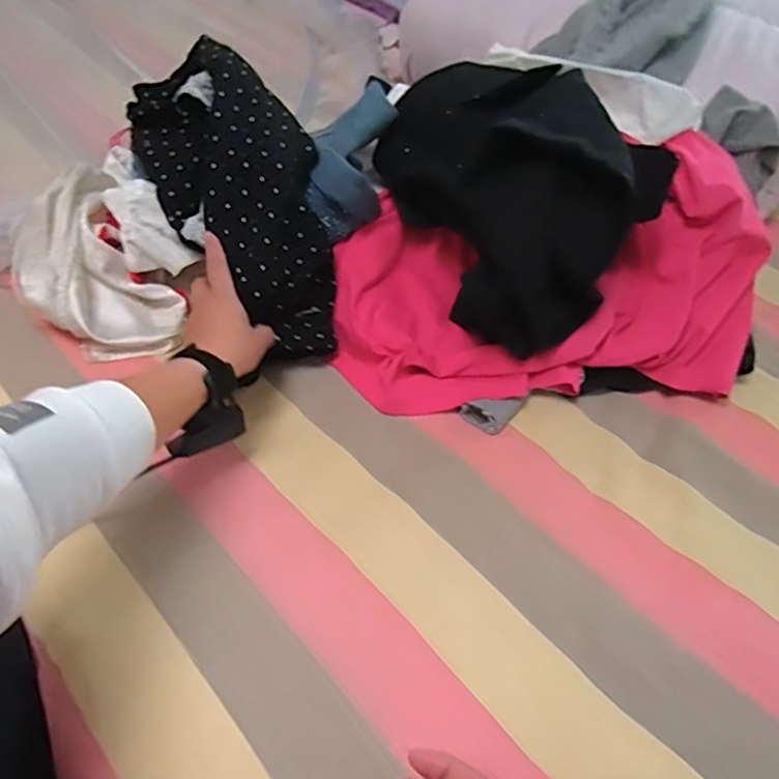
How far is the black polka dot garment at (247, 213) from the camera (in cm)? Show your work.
Edge pixels: (138, 84), (334, 351)
True span ≈ 37.9 cm
Span in pixels = √((334 − 138)² + (351 − 84)²) = 331 px
Focal length ≈ 590 px
Distance = focal length × true span / span in pixels = 590 × 37.9 / 331 = 67.6 cm
